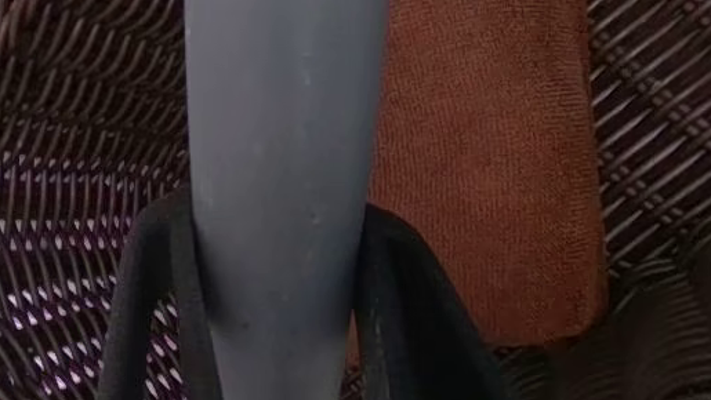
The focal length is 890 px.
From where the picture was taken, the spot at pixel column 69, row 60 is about 26.7 cm away.
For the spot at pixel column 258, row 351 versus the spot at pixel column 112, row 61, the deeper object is the spot at pixel column 112, row 61.
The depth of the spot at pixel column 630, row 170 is 26.2 cm.
